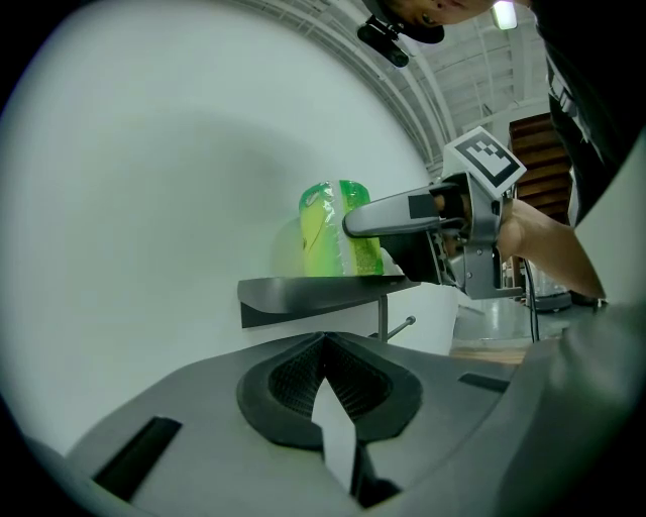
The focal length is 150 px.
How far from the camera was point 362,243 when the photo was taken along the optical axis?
134mm

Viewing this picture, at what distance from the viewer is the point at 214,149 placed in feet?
0.464

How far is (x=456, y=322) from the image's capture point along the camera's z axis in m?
1.730

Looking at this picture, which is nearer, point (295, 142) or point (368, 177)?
point (295, 142)

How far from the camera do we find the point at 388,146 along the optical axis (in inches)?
23.84

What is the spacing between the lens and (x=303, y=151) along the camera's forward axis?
23.8 centimetres

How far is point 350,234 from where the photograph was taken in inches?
5.08

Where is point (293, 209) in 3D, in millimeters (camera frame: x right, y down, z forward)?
(-45, -69, 210)

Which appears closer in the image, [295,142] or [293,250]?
[293,250]

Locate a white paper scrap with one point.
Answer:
(339,443)

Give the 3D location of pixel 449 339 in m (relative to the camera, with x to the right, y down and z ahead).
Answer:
(1.288, 0.847, 1.197)

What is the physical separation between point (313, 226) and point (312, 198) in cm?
3.1

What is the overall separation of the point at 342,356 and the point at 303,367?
0.076ft

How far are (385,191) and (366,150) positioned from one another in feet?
0.469

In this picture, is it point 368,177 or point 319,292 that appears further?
point 368,177

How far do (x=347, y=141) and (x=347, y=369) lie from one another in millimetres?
466

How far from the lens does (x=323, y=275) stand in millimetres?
131

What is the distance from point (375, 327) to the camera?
11.93 inches
